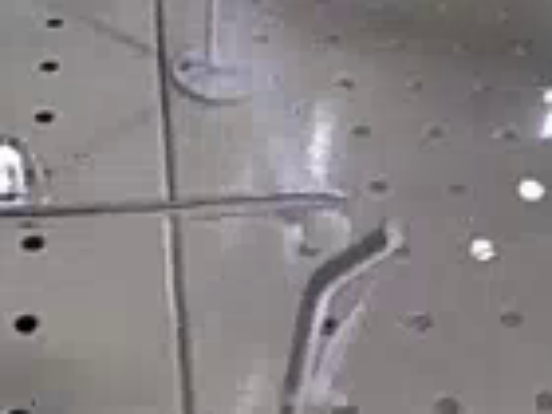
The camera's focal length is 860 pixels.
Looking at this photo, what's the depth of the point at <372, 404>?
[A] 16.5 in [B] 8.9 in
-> [B]
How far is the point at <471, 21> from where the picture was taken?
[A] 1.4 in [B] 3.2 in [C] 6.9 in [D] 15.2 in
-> [D]
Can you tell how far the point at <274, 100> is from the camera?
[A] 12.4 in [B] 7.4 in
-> [A]
